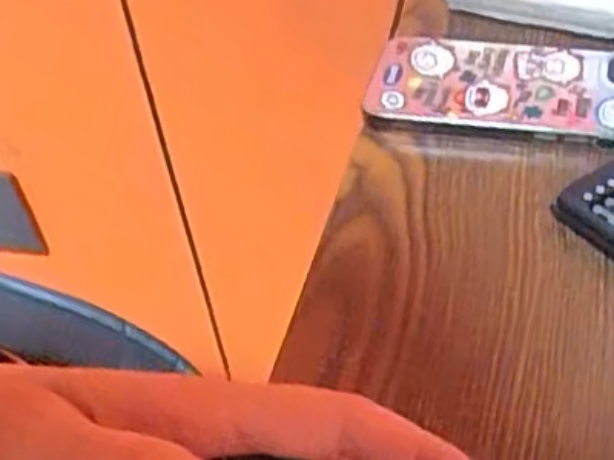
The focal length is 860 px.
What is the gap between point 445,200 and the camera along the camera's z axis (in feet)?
1.231

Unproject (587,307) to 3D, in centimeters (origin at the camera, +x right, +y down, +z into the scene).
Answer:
(10.6, 2.9, 31.3)

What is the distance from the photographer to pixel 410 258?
1.201 feet

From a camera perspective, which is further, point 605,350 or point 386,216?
point 386,216

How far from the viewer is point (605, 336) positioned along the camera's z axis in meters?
0.300

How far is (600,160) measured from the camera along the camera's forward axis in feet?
1.142

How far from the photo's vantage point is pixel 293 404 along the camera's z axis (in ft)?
0.657

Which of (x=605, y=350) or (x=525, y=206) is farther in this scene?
(x=525, y=206)

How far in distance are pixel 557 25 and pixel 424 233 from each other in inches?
5.64

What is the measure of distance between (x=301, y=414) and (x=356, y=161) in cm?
20.7

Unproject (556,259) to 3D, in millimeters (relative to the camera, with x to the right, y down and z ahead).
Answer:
(100, 12, 335)

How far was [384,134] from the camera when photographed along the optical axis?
39.8 centimetres

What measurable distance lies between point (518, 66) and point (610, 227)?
121 mm

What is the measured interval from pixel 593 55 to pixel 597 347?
0.162 meters

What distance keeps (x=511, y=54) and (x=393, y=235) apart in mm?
113

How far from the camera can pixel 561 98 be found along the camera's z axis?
38.2 cm

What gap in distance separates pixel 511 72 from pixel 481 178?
0.064 meters

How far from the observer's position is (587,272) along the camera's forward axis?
32.1 cm

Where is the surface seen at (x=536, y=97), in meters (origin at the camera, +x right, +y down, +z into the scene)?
(0.106, -0.062, 0.392)

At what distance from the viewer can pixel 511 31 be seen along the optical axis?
1.496 ft
